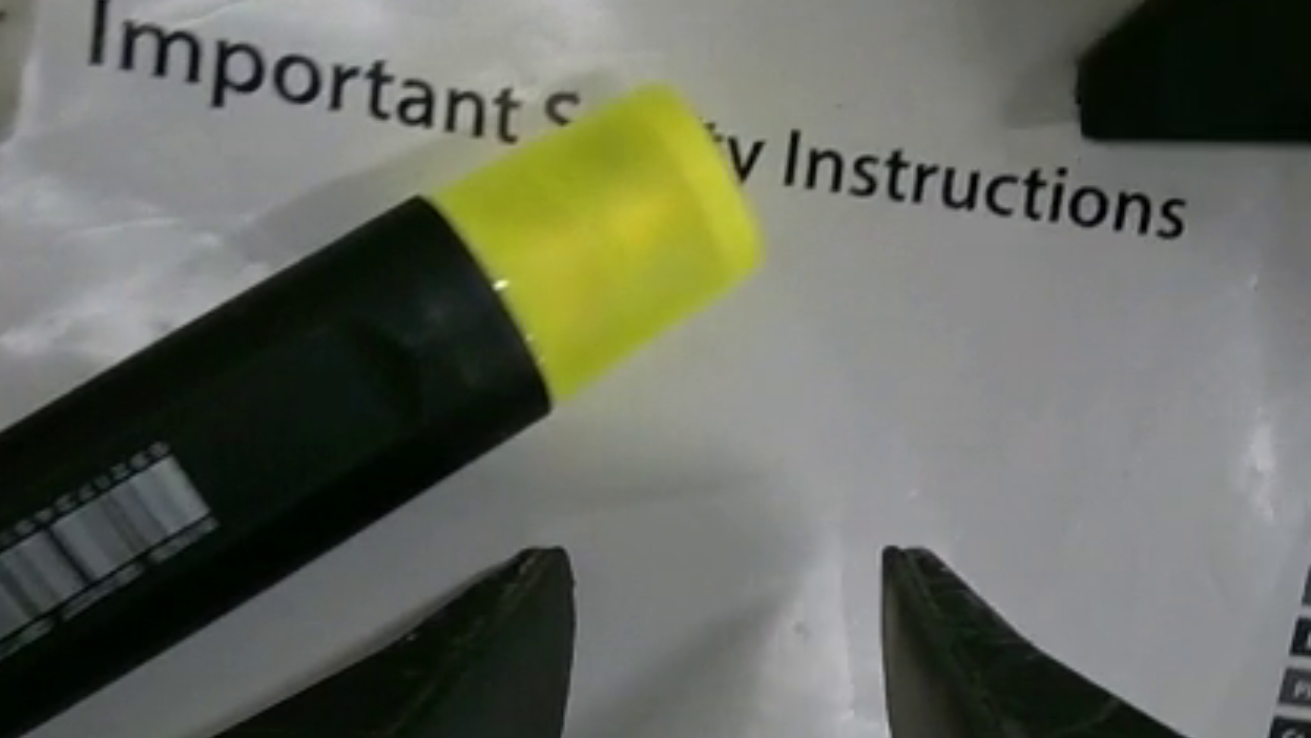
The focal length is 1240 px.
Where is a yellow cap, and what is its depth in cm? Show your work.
Location: (609, 228)
Endpoints: (552, 134), (669, 326)
Span in the image = √((669 − 552)² + (326 − 134)²) = 225 px
Physical span ≈ 2.5 cm
Distance from the camera = focal length × physical span / span in the image = 1240 × 2.5 / 225 = 13.8 cm
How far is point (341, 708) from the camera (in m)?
0.094
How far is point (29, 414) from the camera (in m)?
0.126
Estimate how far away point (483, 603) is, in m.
0.121
